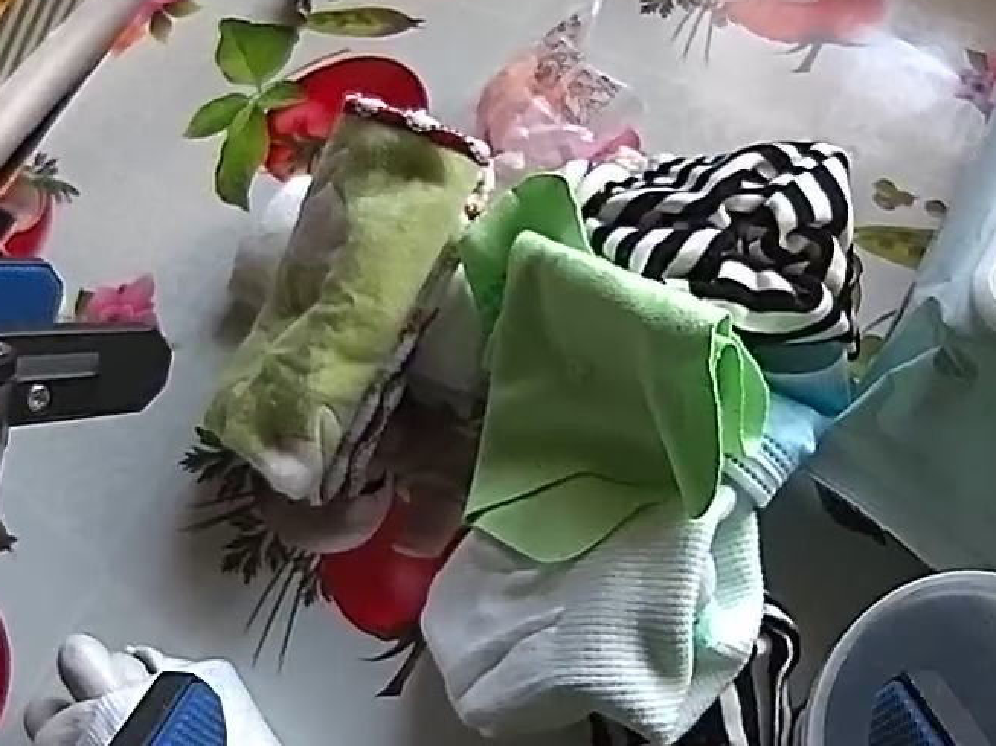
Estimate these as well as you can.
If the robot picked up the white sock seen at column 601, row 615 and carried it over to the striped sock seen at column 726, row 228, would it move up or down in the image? up
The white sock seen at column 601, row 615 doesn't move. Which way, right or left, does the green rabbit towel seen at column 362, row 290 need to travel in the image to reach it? right
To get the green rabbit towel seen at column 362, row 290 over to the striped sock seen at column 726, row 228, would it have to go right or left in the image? right
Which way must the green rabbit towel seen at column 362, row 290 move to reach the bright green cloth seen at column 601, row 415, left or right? right
